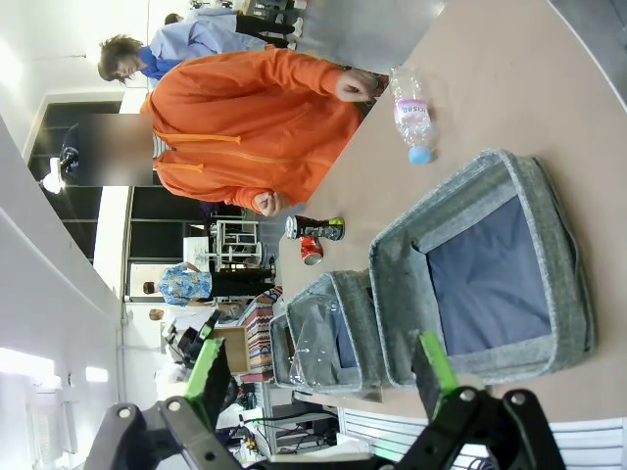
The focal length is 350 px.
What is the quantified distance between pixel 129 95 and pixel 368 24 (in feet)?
14.729

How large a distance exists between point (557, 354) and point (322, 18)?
12.274 feet

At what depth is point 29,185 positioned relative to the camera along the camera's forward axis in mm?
2234

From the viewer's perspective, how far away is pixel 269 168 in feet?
3.473

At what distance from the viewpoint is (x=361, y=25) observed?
241.8cm

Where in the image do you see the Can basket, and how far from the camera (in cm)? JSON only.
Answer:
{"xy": [549, 207], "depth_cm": 27.7}

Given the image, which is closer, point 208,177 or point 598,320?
point 598,320

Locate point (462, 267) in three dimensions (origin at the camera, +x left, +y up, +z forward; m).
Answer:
(-0.202, -0.035, 0.447)

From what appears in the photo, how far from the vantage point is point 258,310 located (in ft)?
7.558

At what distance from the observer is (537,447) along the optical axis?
7.3 cm

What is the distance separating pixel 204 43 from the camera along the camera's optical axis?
1.565m

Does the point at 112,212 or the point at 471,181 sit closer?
the point at 471,181

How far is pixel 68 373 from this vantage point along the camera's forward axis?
107.68 inches

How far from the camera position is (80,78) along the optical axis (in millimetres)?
4208

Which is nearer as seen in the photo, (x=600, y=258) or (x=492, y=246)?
(x=600, y=258)

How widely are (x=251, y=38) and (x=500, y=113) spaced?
5.332 feet

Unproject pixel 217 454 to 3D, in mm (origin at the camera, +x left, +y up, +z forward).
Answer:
(27, -60, 84)

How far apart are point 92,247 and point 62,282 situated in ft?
7.087
